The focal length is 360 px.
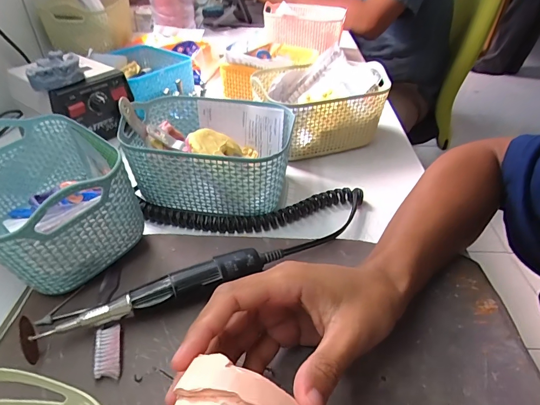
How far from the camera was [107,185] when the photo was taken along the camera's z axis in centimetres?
27.3

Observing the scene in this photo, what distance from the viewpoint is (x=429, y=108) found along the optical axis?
45.61 inches

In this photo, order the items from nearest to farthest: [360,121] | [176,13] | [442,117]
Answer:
[360,121] → [176,13] → [442,117]

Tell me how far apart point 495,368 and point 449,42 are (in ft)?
3.764

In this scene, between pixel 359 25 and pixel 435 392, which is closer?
pixel 435 392

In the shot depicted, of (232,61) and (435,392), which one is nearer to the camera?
(435,392)

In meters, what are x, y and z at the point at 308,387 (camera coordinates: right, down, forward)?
(0.019, 0.090, 0.176)

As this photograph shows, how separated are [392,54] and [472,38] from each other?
21.5cm

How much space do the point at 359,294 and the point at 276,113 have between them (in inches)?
9.52

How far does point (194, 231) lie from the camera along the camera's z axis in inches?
14.40

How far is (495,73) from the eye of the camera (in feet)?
7.753

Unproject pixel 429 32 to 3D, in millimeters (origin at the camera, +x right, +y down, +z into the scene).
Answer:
(474, -504, 1073)

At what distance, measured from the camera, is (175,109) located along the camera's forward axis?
424mm

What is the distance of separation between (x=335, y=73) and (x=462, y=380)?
40.0cm

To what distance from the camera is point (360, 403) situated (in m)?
0.239

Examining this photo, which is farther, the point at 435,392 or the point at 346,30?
the point at 346,30

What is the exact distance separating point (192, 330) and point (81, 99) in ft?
1.232

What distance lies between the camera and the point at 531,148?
13.60 inches

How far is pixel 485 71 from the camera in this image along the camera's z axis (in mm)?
2320

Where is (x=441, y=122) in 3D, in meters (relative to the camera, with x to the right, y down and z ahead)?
(0.579, -0.269, 1.221)

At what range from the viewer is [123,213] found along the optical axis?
11.68 inches

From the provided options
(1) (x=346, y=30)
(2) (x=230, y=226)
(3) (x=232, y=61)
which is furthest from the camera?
(1) (x=346, y=30)

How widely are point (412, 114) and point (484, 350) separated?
3.352ft
